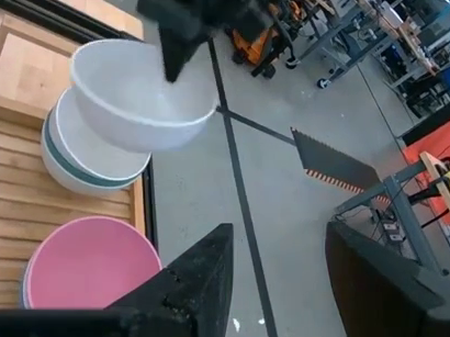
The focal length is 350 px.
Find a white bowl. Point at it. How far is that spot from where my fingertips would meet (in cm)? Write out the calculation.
Where the fingertips would meet: at (278, 235), depth ~ 10.9 cm
White bowl: at (114, 164), depth ~ 48.6 cm
Ahead = object depth - fingertip depth = 48.6 - 10.9 = 37.7 cm
Right of the fingertips ~ -18.9 cm
Down from the fingertips ~ -3.3 cm
Total distance = sqrt(ahead**2 + right**2 + down**2) = sqrt(37.7**2 + (-18.9)**2 + (-3.3)**2) = 42.3 cm
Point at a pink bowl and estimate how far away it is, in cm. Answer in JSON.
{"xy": [94, 260], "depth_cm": 42.1}
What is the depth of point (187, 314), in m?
0.056
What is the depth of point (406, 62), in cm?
564.0
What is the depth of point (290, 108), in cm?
314.2
